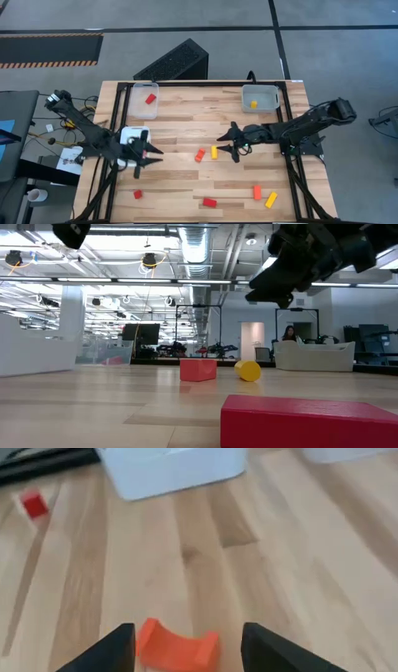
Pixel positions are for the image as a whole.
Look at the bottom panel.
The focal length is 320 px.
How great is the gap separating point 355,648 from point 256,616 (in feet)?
0.253

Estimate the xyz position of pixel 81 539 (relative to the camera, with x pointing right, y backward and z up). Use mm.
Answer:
(-152, -400, 27)

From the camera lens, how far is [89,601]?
319mm

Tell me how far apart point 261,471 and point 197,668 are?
0.316m

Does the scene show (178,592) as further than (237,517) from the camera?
No

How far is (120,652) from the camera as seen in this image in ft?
0.256

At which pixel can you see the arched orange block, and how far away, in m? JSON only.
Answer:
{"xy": [179, 650], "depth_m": 0.243}

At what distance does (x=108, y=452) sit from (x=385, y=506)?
321mm

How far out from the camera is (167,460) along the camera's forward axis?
41.1 cm

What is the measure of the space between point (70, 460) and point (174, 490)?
23.3cm

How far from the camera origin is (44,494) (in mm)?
505

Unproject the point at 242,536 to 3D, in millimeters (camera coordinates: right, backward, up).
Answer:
(46, -364, 25)

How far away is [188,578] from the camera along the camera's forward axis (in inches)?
12.81

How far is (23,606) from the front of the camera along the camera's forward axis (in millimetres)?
324

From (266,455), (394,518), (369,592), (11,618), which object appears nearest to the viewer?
(369,592)

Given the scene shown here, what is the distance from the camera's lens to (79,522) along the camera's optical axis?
429 mm

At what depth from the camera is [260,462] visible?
1.562 feet

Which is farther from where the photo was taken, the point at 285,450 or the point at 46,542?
the point at 285,450
